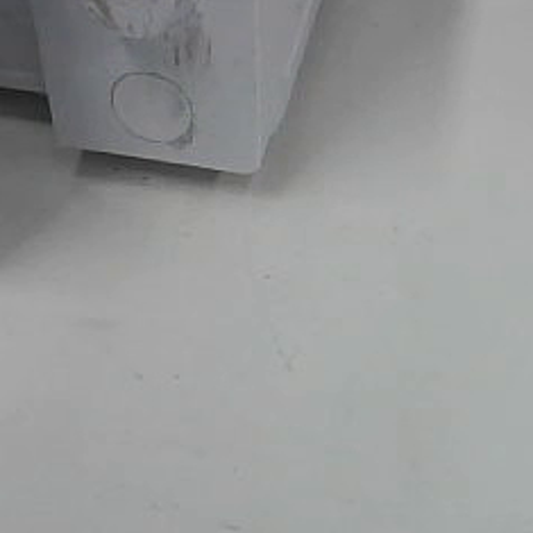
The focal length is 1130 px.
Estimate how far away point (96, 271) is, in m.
0.489
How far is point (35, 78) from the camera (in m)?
0.491
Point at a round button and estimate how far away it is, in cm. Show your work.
Pixel: (153, 110)
Edge pixels: (114, 107), (191, 107)
Size in the image = 191 − 114 = 77 px
Real size ≈ 3.4 cm
Distance = focal length × real size ÷ size in the image = 1130 × 3.4 ÷ 77 = 49.9 cm
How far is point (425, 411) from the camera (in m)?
0.456
